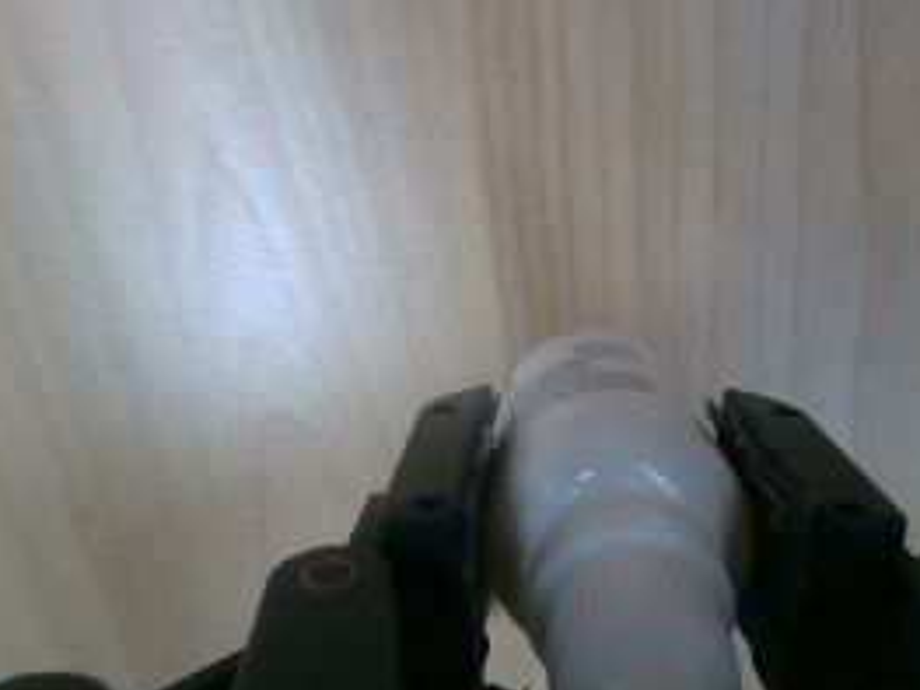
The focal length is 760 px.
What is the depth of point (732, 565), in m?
0.083
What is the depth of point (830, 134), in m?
0.134
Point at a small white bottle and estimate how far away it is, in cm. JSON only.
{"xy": [620, 534], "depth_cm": 7.3}
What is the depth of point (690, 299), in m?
0.143
